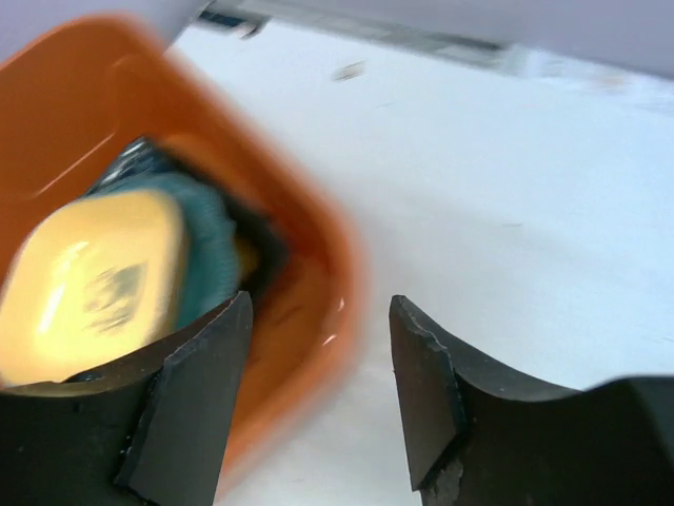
Tell the distance of the fingers tips to the yellow plate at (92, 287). Report lengths in cm.
Estimated at 23.2 centimeters.
Could you work out how far sideways the hand must move to line up with the orange bin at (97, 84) in cm?
Maybe 22.6 centimeters to the left.
Distance the end effector must still advance to come level with the orange bin in cm?
29.3 centimeters ahead.
